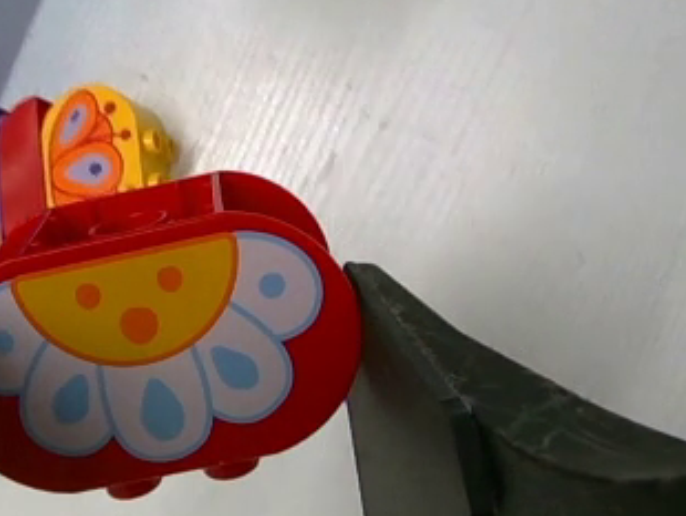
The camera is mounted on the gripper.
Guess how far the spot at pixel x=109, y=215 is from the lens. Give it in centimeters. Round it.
Its depth is about 15 cm.
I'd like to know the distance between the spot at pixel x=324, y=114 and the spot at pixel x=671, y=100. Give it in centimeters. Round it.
My estimate is 12 cm.
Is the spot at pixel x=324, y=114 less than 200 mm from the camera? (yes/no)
No.
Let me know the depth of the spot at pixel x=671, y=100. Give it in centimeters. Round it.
31 cm or so.
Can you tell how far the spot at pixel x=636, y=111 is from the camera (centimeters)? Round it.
It's 31 cm away.
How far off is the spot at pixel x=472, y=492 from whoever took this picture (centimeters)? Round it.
The camera is 8 cm from the spot at pixel x=472, y=492.
